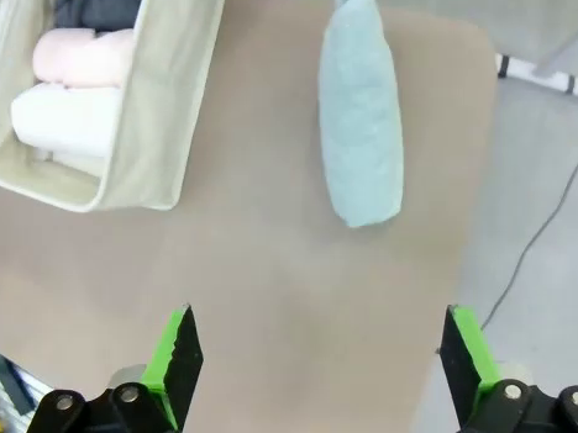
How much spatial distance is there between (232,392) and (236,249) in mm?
181

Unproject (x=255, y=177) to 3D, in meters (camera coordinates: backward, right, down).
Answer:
(-0.499, -0.038, -0.044)

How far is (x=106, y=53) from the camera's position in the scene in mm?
448

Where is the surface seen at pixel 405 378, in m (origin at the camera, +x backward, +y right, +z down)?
(-0.473, 0.129, 0.184)

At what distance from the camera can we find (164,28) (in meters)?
0.400

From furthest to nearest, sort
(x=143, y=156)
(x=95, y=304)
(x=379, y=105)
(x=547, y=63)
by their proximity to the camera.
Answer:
1. (x=547, y=63)
2. (x=95, y=304)
3. (x=143, y=156)
4. (x=379, y=105)

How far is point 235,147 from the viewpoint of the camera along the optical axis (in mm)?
502

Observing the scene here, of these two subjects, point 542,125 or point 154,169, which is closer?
point 154,169

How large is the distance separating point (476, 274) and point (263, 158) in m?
1.048

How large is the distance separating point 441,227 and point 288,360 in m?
0.230

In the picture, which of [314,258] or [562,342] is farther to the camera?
[562,342]

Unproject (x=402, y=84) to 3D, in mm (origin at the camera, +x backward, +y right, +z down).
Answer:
(-454, 120, -141)

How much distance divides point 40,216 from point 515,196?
49.81 inches

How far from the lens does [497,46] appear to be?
1.253 metres

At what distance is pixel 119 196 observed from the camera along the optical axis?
415mm

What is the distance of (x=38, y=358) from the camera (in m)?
0.603

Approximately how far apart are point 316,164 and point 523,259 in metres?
1.074

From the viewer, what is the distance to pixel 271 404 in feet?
1.688

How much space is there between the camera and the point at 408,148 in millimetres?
457

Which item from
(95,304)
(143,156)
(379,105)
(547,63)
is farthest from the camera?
(547,63)

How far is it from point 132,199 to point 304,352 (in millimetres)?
254

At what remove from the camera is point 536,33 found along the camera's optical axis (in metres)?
1.215

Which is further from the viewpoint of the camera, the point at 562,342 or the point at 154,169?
the point at 562,342
